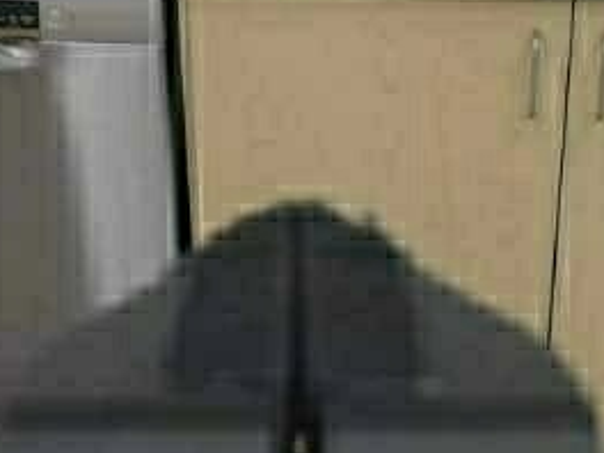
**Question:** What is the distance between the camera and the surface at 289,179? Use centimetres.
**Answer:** 176.5 cm

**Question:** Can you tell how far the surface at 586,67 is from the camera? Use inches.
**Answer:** 63.8 in

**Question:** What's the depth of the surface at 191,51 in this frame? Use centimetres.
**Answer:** 171.2 cm

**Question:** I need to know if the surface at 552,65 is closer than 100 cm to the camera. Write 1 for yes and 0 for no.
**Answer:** 0

